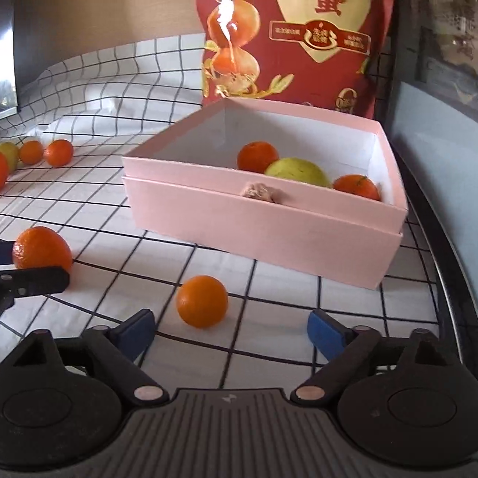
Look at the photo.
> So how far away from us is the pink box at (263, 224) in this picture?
Around 17.5 cm.
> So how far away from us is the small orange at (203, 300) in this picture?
Around 14.6 cm.
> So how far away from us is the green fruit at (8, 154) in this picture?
Around 33.3 cm.
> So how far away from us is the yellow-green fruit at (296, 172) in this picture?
Around 18.2 cm.
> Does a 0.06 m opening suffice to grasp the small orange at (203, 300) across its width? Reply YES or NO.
YES
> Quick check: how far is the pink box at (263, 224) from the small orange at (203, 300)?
Straight line: 6.3 cm.
